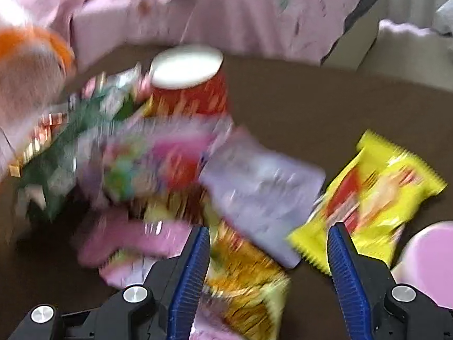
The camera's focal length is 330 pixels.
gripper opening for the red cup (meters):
0.051
